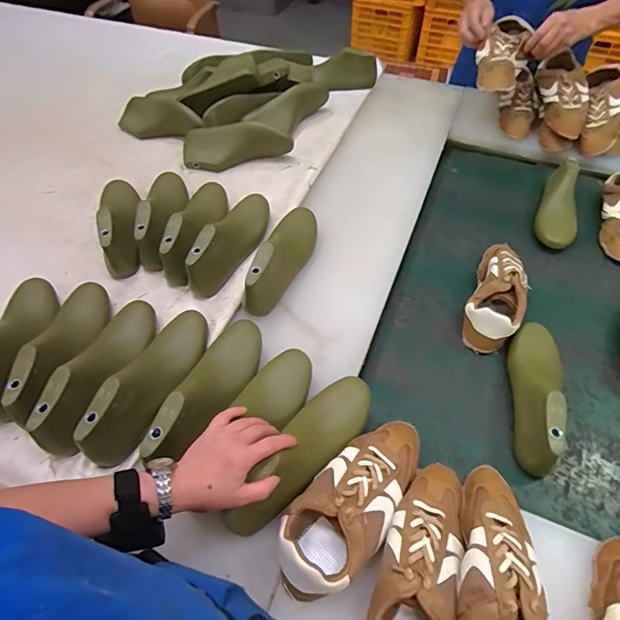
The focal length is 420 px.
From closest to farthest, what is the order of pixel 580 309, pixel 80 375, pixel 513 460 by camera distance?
pixel 80 375 → pixel 513 460 → pixel 580 309

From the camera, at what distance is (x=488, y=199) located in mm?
978

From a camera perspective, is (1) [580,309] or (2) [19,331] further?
(1) [580,309]

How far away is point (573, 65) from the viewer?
1012mm

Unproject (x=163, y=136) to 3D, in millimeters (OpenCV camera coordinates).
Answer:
(-355, -421, 1012)

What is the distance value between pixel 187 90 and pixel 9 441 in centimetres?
84.1

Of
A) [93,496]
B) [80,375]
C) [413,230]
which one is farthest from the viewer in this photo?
[413,230]

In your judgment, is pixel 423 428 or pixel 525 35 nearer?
pixel 423 428

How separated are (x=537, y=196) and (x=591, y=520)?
0.70 m

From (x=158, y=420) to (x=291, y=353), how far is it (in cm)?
20.8

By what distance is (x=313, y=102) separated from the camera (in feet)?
3.49

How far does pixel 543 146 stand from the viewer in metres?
1.01

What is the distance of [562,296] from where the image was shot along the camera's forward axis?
31.41 inches

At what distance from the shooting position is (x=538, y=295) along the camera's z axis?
79.8 centimetres

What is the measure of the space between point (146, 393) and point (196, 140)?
2.065 ft

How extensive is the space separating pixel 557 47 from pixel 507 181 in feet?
0.94

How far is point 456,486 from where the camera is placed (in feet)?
1.74

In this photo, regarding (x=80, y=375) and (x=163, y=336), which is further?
(x=163, y=336)

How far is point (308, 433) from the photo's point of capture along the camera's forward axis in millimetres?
555

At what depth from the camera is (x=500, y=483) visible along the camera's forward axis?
529 mm

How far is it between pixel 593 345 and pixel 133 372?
0.76 m

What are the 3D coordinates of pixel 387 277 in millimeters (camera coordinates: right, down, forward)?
(149, -63, 801)

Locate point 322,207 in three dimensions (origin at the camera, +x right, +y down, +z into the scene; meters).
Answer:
(0.025, -0.212, 0.867)
